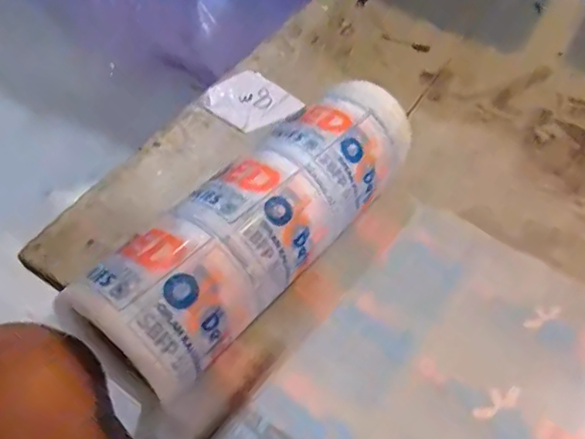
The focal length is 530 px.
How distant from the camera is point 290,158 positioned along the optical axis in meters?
0.45

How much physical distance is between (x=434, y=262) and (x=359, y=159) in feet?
0.41

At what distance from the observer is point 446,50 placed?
725 millimetres

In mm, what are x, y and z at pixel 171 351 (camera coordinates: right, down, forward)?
(-81, 89, 360)

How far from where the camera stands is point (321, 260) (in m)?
0.49

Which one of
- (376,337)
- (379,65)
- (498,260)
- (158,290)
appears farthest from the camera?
(379,65)

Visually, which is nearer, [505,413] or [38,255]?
[505,413]

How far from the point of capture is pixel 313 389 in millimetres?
430

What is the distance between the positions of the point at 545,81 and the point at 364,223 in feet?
1.18

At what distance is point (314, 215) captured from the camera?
0.44m

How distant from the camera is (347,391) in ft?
1.41

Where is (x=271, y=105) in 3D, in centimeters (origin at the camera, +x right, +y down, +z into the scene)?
(-2.5, -13.7, 63.7)

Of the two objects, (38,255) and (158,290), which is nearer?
(158,290)

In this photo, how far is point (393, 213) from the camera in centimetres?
53.6

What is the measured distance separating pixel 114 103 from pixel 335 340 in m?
1.27

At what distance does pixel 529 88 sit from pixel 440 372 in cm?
42.8

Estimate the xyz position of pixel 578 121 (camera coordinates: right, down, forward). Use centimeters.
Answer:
(35.3, -12.1, 64.3)

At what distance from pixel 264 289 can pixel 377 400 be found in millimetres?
129

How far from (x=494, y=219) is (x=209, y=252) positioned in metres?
0.31

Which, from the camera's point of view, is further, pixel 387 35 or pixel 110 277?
pixel 387 35

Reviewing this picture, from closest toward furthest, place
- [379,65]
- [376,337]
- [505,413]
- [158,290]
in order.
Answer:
[158,290] → [505,413] → [376,337] → [379,65]

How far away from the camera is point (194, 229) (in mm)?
401

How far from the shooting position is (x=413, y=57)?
71.1 centimetres
